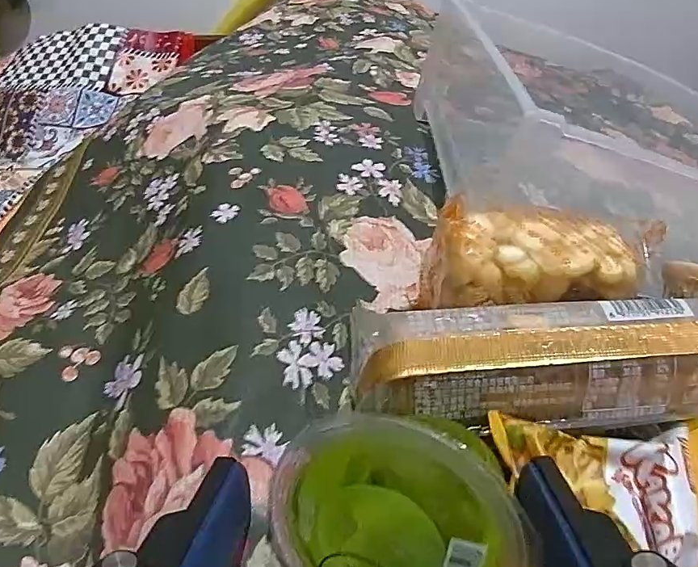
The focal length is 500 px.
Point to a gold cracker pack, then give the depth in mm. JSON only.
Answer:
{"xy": [546, 358], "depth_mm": 122}

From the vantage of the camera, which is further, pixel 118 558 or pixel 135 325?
pixel 135 325

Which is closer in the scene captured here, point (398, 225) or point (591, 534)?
point (591, 534)

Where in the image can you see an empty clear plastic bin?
(627,115)

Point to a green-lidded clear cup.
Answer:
[393, 531]

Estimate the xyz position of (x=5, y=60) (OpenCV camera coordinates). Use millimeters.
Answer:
(-648, -437, 699)

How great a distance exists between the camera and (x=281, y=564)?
104mm

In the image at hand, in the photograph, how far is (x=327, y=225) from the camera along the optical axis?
0.654 feet

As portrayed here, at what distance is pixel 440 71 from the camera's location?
247 millimetres

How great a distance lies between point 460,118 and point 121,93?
706mm

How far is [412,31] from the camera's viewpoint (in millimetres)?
429

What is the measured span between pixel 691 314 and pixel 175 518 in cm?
15.0

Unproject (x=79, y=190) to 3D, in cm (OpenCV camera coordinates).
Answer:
(-17.9, -6.6, 29.2)

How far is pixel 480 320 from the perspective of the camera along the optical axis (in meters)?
0.13

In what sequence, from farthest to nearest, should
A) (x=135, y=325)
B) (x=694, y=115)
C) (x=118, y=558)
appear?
(x=694, y=115)
(x=135, y=325)
(x=118, y=558)

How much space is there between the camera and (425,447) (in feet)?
0.31

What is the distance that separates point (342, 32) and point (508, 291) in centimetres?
37.9

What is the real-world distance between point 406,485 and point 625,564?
4.6 centimetres

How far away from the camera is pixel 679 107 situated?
27.7 centimetres

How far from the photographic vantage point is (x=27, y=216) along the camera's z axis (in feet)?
0.98
